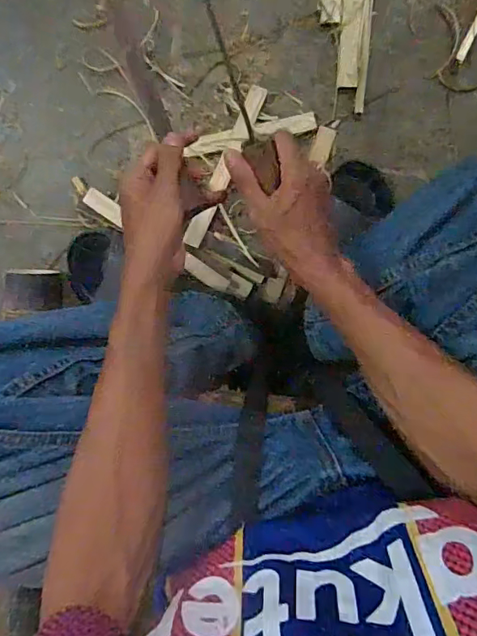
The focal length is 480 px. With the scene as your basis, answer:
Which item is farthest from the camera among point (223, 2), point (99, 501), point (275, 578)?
point (223, 2)

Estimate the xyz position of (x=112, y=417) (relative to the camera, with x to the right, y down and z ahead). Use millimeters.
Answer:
(-95, 73, 369)

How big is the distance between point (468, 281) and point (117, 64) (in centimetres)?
50.8

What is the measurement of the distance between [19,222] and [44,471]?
1.252ft

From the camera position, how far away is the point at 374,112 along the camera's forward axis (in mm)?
590

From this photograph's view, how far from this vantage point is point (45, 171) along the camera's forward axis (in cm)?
63.1

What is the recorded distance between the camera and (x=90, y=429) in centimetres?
36.9

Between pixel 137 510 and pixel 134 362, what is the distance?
0.105 metres

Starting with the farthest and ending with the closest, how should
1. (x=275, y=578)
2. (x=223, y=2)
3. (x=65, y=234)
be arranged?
(x=65, y=234), (x=223, y=2), (x=275, y=578)

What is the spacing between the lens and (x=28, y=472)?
38.0 centimetres

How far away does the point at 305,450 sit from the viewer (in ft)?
1.316

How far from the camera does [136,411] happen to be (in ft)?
1.236

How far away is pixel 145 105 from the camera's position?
1.958 ft

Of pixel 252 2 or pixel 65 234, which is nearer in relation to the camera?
pixel 252 2

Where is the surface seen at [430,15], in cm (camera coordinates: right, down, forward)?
(23.9, -37.6, 55.5)

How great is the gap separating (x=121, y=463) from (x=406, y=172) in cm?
48.3

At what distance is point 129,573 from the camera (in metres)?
0.342

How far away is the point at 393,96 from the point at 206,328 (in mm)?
381

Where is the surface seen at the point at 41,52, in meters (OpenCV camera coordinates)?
(-0.264, -0.356, 0.597)

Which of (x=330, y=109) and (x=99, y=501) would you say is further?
(x=330, y=109)

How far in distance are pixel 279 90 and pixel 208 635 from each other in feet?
1.848

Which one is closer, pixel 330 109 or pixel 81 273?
pixel 330 109

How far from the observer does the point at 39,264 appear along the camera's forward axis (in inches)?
25.30
